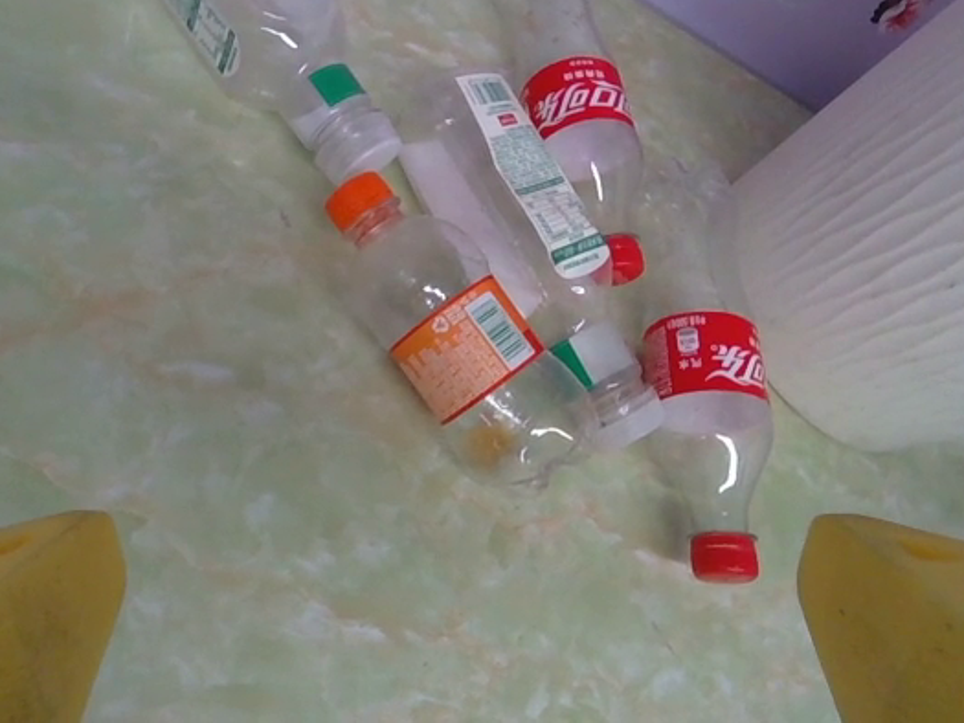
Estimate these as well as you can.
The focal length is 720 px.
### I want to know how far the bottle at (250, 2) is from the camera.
Approximately 13.0 inches.

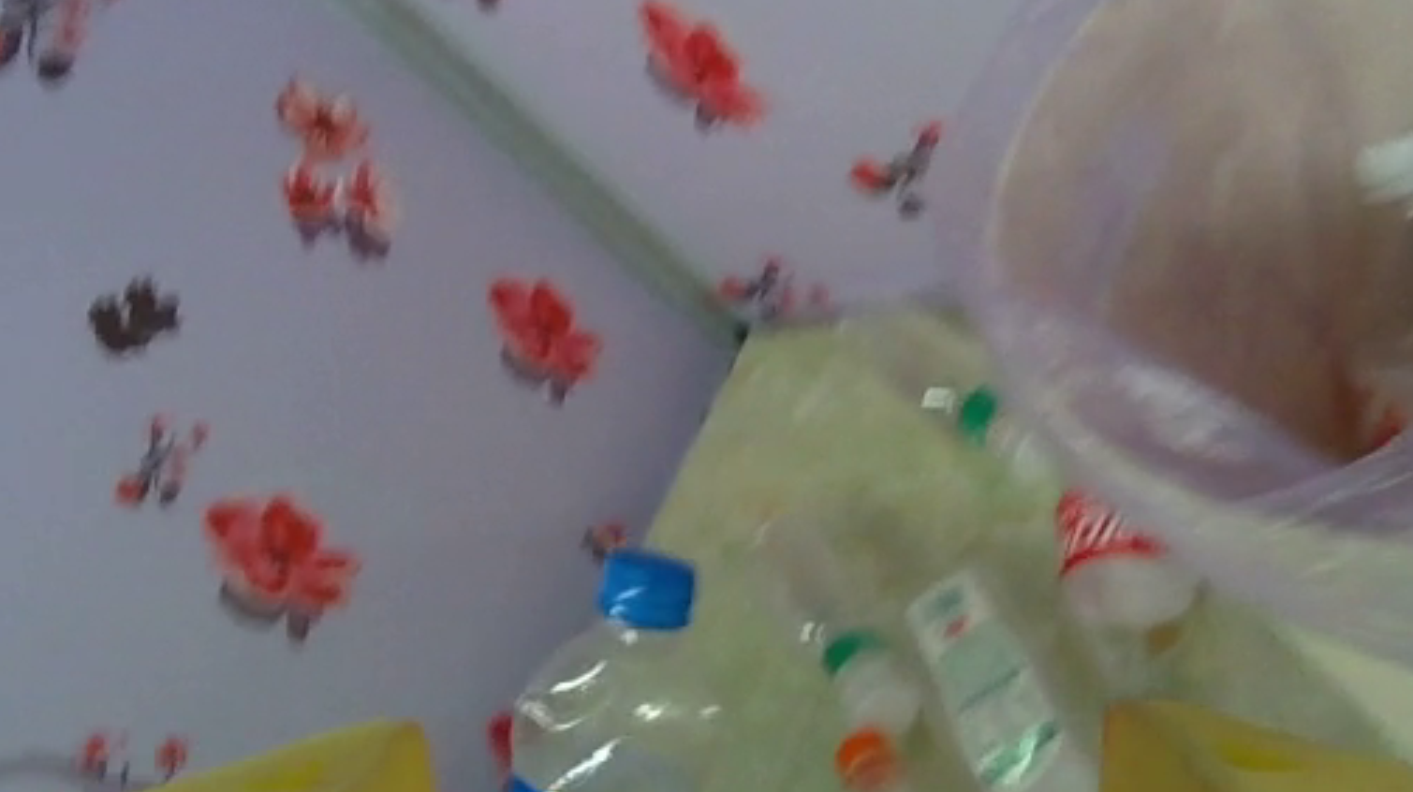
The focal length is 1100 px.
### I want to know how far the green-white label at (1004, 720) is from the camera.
Approximately 19.3 inches.

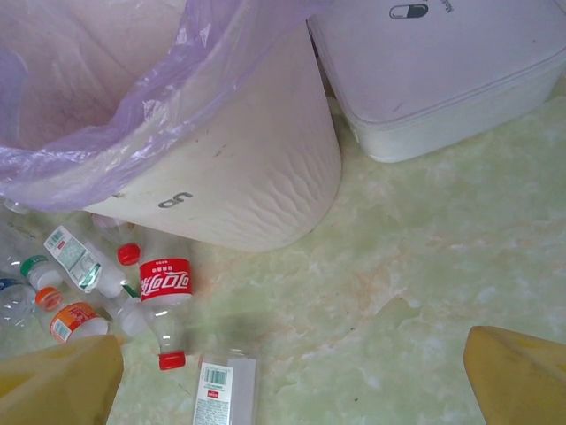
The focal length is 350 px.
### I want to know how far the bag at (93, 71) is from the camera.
Approximately 13.3 inches.

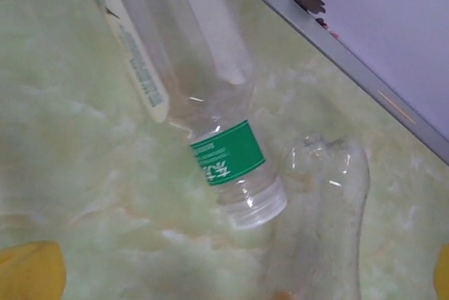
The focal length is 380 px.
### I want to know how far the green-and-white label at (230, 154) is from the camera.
Approximately 8.3 inches.

